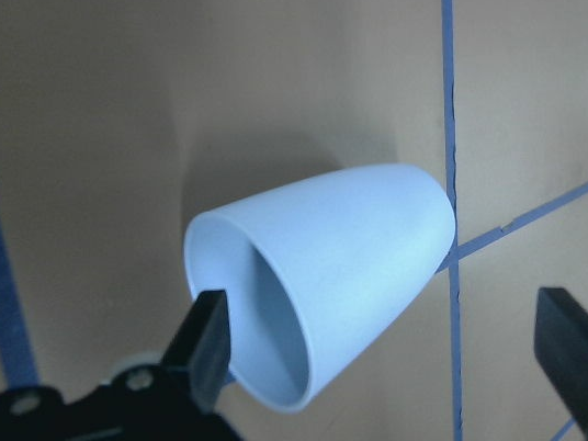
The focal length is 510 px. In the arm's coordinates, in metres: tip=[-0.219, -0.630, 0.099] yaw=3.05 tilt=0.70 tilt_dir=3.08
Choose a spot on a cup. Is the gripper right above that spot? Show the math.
Cup: pixel (319, 259)
Going straight down, the gripper lands at: (327, 275)
Gap right in the image: about 0.000 m
Gap up in the image: about 0.005 m
Image right, in the arm's axes = (cos(yaw), sin(yaw)) = (cos(3.05), sin(3.05)) = (-0.996, 0.091)
Image up, in the arm's axes = (-sin(yaw), cos(yaw)) = (-0.091, -0.996)
Move = gap right * image right + gap up * image up = 0.000 * (-0.996, 0.091) + 0.005 * (-0.091, -0.996) = (0.000, -0.005) m
Goal = tip + move = (-0.219, -0.630) + (0.000, -0.005) = (-0.219, -0.635) m
Length of the move = sqrt(0.000^2 + (-0.005)^2) = 0.005 m
Lined up (within 0.02 m)? 0.005 < 0.02, so yes
